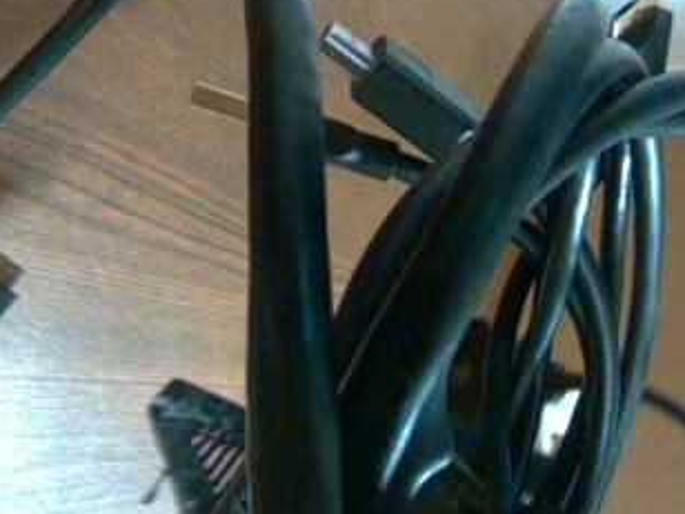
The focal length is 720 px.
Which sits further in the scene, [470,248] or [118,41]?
[118,41]

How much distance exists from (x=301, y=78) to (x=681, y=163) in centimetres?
99.3

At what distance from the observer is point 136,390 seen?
1.211ft

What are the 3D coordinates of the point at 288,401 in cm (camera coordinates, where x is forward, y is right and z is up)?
(6.7, -0.5, -1.3)

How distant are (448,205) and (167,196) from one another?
0.283 m

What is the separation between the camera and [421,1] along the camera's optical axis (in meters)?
0.489

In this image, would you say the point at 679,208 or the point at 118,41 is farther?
the point at 679,208

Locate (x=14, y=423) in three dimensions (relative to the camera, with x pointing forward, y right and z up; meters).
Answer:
(0.308, -0.137, -0.070)

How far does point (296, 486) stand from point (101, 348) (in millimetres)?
296

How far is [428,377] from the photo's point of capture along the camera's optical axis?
0.071 metres

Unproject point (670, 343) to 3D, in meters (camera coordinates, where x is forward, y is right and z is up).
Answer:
(0.923, 0.420, -0.110)

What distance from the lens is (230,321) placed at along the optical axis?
1.380ft

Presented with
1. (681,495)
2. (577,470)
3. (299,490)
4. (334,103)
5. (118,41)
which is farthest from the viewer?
(681,495)

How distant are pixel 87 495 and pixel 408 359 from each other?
13.39 inches

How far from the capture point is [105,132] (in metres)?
0.296

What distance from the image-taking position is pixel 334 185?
47.1 cm

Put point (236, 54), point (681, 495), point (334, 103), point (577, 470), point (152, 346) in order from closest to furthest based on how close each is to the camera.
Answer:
point (577, 470), point (236, 54), point (152, 346), point (334, 103), point (681, 495)

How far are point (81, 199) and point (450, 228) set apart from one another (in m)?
0.254

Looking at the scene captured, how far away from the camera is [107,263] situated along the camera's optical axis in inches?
12.69

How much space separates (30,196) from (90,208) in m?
0.030

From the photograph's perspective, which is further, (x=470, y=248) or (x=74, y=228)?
(x=74, y=228)

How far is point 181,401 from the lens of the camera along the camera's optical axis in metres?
0.245

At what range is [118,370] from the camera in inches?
13.93
